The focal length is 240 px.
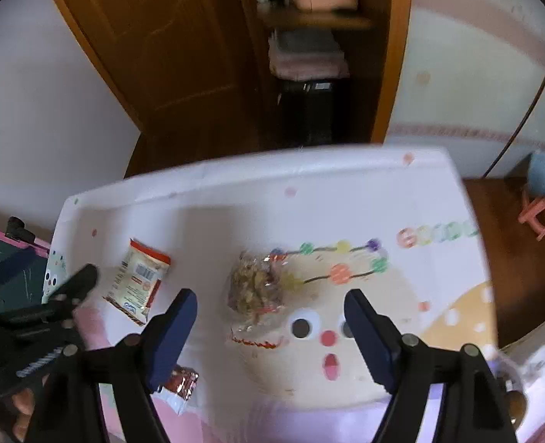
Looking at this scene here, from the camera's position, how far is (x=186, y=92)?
44.92 inches

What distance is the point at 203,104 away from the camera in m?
1.217

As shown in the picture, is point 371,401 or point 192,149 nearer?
point 371,401

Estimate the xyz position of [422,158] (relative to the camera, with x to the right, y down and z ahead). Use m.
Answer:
(0.189, -0.080, 0.246)

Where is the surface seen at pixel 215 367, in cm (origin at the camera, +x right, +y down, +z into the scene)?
(-5.3, 13.5, 18.5)

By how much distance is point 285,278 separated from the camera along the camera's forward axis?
213 millimetres

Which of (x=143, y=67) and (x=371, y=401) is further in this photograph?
(x=143, y=67)

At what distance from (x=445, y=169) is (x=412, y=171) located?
5.5 centimetres

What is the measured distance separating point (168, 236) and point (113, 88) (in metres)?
1.339

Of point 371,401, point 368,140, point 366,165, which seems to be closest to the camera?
point 371,401

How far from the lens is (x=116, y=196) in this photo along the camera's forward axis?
299 mm

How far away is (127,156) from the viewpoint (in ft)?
3.942

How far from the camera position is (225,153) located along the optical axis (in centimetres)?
120.3

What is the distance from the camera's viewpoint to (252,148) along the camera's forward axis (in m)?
1.185

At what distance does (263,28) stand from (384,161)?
100.7cm

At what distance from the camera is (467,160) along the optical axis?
0.787 metres

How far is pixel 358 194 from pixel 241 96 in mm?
1204

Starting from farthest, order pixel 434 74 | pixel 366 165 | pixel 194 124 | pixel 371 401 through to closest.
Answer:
pixel 194 124 → pixel 434 74 → pixel 366 165 → pixel 371 401

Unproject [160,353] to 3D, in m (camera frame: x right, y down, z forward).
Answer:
(-0.041, 0.047, 0.069)

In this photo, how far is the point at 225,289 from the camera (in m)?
0.217

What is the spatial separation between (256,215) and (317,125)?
813mm

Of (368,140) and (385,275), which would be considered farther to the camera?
(368,140)

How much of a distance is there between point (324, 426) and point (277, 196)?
237 millimetres
